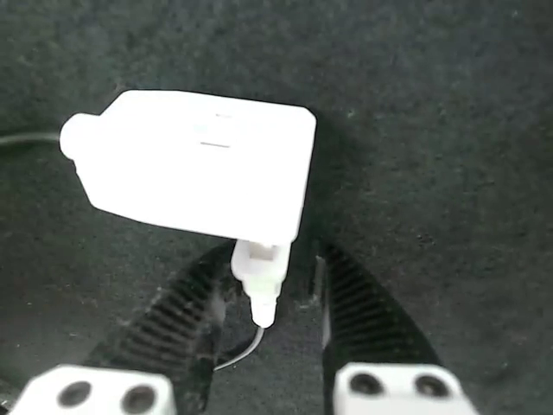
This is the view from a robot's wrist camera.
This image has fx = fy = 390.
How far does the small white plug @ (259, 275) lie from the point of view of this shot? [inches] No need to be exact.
About 4 inches

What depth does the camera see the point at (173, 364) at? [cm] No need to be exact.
About 8 centimetres

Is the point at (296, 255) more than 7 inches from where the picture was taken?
Nope

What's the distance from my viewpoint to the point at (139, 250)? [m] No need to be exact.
About 0.14 metres

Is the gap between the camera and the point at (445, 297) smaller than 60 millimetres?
Nope

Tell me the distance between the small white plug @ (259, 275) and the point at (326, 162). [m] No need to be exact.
About 0.04 metres

